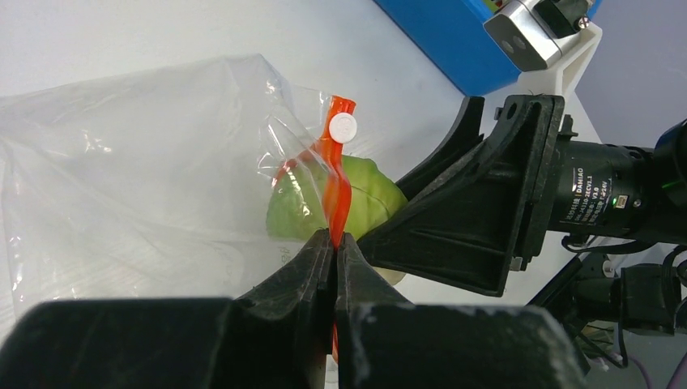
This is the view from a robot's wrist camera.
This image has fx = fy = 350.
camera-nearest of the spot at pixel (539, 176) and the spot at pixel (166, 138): The spot at pixel (539, 176)
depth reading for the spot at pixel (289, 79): 0.42 meters
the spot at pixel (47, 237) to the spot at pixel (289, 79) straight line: 0.29 meters
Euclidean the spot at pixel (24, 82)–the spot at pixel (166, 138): 0.13 meters
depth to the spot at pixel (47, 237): 0.30 meters
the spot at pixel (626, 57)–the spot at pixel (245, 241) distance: 0.70 meters
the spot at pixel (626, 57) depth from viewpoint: 0.60 meters
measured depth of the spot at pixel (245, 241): 0.37 meters
